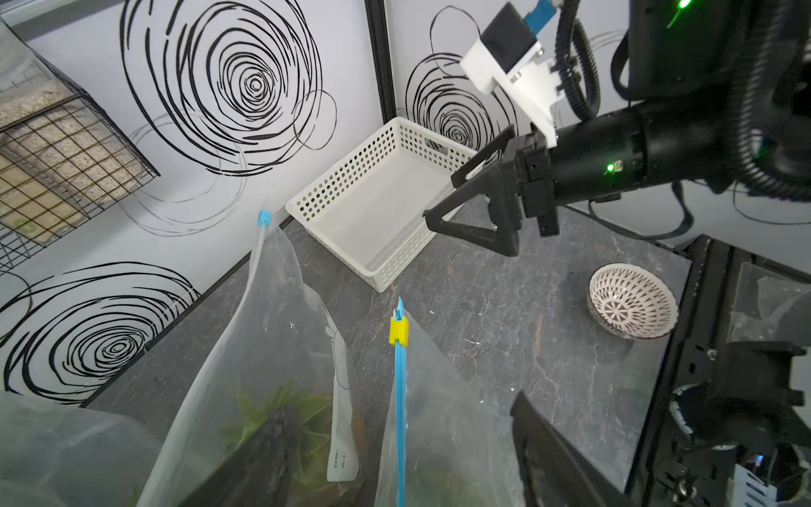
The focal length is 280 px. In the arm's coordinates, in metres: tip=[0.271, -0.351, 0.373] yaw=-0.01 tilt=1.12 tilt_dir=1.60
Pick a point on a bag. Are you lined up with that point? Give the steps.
Bag: pixel (274, 365)
Going straight down, the gripper lands at: (423, 467)
Gap right in the image ~ -0.118 m
Gap up in the image ~ 0.059 m
Image right, in the arm's axes = (cos(yaw), sin(yaw)) = (cos(-0.01), sin(-0.01)) = (1.000, -0.010)
Image up, in the arm's axes = (-sin(yaw), cos(yaw)) = (0.010, 1.000)
Move = gap right * image right + gap up * image up = -0.118 * (1.000, -0.010) + 0.059 * (0.010, 1.000) = (-0.117, 0.060) m
New position = tip + move = (0.271, -0.351) + (-0.117, 0.060) = (0.154, -0.291) m
Distance to move = sqrt((-0.117)**2 + 0.060**2) = 0.131 m
Lined up (within 0.02 m)? 0.131 >= 0.02, so no
